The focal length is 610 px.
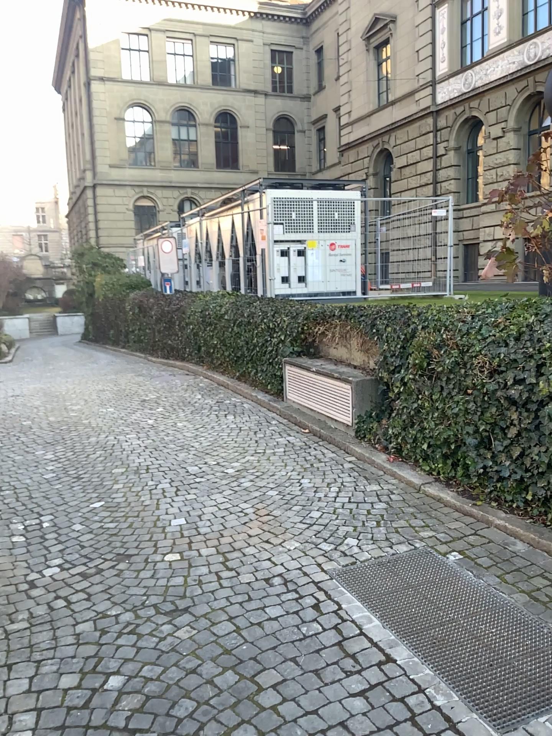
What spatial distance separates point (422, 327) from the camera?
15.8 feet

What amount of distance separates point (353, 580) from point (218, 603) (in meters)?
0.72

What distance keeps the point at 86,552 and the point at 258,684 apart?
5.41 feet

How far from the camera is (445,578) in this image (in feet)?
10.4

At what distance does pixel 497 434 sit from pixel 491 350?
546 millimetres

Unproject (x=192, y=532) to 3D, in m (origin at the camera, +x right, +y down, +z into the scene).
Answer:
(-0.53, 1.10, 3.93)

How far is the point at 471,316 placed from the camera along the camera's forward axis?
4383 mm

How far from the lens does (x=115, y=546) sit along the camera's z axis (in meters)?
3.77

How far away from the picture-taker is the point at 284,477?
192 inches

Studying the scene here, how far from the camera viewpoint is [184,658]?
2.63 metres

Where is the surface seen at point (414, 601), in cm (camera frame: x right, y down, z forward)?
(68, 118, 299)

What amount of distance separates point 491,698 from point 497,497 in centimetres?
179

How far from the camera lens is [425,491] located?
4.40m

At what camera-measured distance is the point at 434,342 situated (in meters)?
4.55

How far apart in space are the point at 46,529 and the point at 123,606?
124cm

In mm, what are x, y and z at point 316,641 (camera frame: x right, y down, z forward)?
(184, 1246, 2715)

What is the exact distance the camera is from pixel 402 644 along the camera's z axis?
8.69ft
